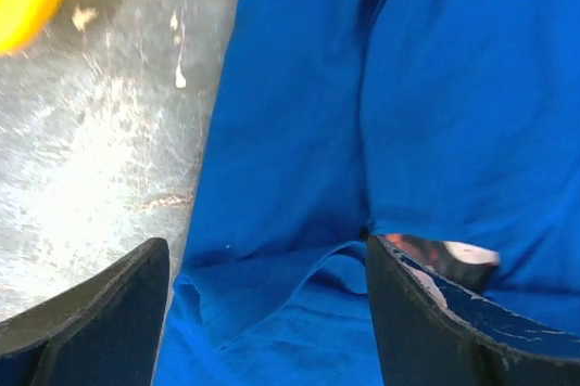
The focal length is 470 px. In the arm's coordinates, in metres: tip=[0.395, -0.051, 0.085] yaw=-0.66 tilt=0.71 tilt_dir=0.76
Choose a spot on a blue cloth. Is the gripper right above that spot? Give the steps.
Blue cloth: pixel (473, 101)
Where the gripper would land: (246, 203)
Offset right in the picture ≈ 0.106 m
Offset up in the picture ≈ 0.046 m
Picture right, in the arm's axes = (cos(yaw), sin(yaw)) = (cos(-0.66), sin(-0.66)) = (0.790, -0.613)
Picture up, in the arm's axes = (-sin(yaw), cos(yaw)) = (0.613, 0.790)
Move = offset right · picture right + offset up · picture up = 0.106 · (0.790, -0.613) + 0.046 · (0.613, 0.790) = (0.112, -0.029) m
Goal = tip + move = (0.395, -0.051) + (0.112, -0.029) = (0.507, -0.080) m
Length of the move = √(0.112² + (-0.029)²) = 0.116 m
Lined up (within 0.02 m)? 0.116 ≥ 0.02, so no
